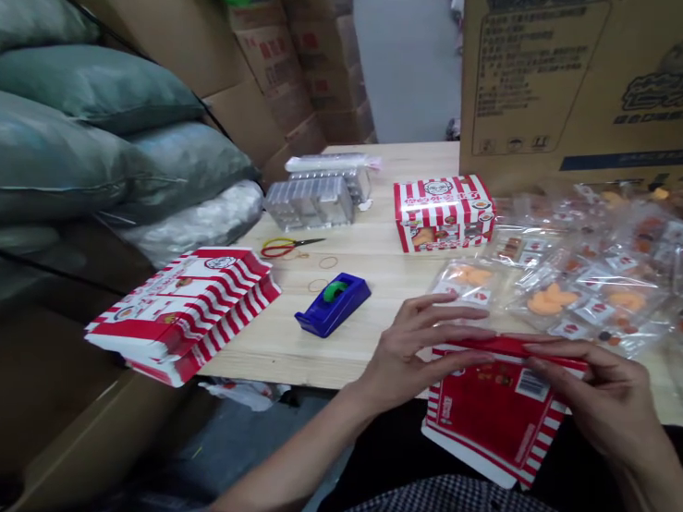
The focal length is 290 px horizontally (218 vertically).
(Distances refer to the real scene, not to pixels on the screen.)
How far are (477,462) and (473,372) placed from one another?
0.170 m

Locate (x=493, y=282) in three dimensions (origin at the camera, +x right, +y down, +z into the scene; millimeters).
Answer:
(301, 68, 526)

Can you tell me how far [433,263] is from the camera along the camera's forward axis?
24.60 inches

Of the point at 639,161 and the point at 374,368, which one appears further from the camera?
the point at 639,161

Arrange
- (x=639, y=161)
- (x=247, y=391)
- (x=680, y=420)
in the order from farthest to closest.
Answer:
(x=247, y=391) > (x=639, y=161) > (x=680, y=420)

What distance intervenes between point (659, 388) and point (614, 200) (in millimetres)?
514

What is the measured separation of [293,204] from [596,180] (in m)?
0.747

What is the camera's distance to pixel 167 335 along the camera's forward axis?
0.488m

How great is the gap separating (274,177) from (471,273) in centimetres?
121.5

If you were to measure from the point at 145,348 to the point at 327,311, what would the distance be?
267 millimetres

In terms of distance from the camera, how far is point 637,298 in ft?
1.236

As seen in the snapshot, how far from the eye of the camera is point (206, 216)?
1.051 metres

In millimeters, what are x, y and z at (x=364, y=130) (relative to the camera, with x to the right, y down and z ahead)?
(157, -1013, 1904)

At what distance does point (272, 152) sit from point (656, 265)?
5.086 ft

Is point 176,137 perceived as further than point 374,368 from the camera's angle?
Yes

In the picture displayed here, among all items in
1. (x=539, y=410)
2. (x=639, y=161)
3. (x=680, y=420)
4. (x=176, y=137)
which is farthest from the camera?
(x=176, y=137)

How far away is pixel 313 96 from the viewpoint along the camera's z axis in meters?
1.855

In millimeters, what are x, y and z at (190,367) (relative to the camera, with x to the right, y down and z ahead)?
(-257, 262, 561)

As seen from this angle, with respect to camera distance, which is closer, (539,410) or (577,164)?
(539,410)

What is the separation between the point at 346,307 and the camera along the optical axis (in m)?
0.546

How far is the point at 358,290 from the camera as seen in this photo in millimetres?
562

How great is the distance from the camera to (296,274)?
2.334 feet

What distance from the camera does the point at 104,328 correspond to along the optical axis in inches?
21.36
